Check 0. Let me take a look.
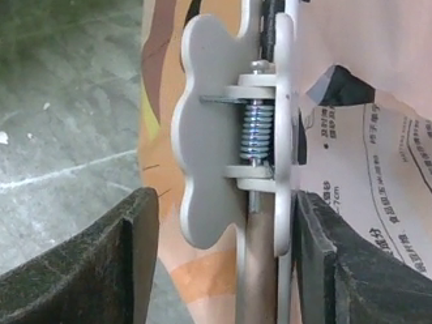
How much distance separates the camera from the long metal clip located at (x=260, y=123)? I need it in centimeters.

Its depth is about 12.9 centimeters.

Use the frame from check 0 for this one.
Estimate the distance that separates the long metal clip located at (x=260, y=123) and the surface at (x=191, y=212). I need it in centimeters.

I get 2.6 centimeters.

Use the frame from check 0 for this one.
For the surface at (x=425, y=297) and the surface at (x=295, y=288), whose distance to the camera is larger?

The surface at (x=295, y=288), I'd say.

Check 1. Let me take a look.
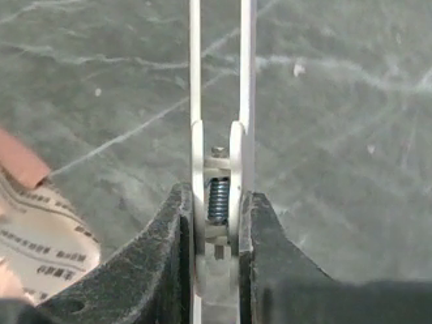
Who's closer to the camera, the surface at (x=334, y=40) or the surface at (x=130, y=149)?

The surface at (x=130, y=149) is closer.

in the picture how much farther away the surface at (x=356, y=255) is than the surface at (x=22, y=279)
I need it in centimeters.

12.2 centimeters more distance.

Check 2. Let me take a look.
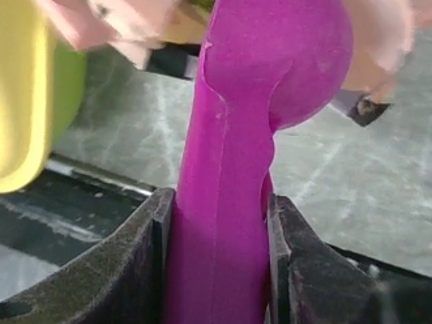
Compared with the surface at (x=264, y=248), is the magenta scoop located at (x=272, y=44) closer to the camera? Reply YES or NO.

NO

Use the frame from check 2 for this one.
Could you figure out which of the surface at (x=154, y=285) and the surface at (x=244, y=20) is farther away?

The surface at (x=244, y=20) lies farther out.

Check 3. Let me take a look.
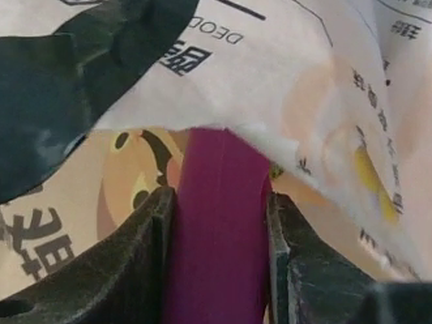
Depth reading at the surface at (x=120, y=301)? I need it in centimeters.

About 8.3 centimeters from the camera.

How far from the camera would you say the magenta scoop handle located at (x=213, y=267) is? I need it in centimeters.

11.3 centimeters or so.

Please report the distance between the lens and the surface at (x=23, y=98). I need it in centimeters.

Somewhere near 9.3 centimeters.

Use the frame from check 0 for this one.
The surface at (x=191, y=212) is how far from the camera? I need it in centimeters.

It's 12.1 centimeters away.

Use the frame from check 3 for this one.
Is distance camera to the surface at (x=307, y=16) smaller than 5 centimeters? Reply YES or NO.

NO

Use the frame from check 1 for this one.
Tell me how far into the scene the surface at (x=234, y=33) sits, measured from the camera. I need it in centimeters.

Roughly 40.2 centimeters from the viewpoint.

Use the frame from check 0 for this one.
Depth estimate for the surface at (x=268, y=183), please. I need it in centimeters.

13.1 centimeters from the camera.

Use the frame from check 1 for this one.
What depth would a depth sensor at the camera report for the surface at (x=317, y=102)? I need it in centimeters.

Close to 40.1 centimeters.

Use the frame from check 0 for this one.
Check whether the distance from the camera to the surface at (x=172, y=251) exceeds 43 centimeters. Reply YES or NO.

NO

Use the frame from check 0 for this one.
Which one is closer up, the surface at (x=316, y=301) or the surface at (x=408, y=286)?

Should be the surface at (x=408, y=286).

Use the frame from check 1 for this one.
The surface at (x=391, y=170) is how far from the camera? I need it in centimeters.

39.8 centimeters.

